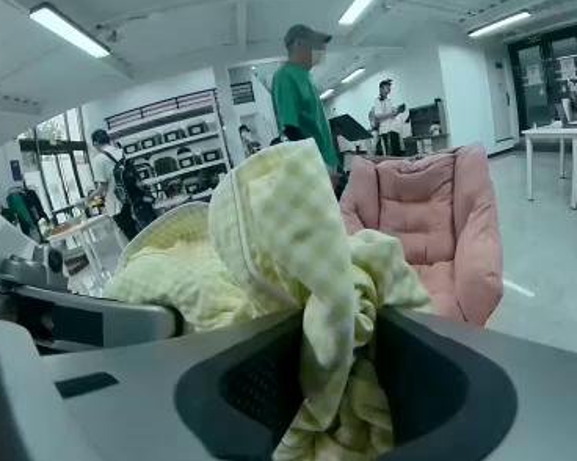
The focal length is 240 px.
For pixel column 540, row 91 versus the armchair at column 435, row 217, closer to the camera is the armchair at column 435, row 217.
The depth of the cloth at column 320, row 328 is 0.10 meters.
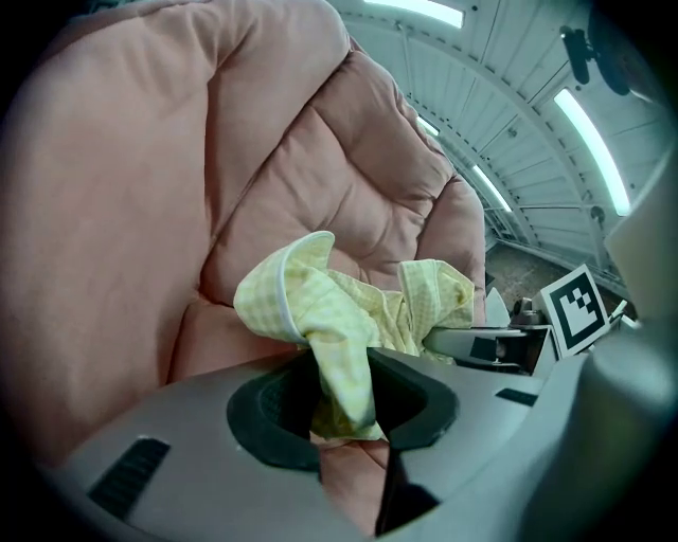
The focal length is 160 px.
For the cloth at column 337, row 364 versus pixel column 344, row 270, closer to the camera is the cloth at column 337, row 364.
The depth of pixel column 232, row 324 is 0.15 meters.
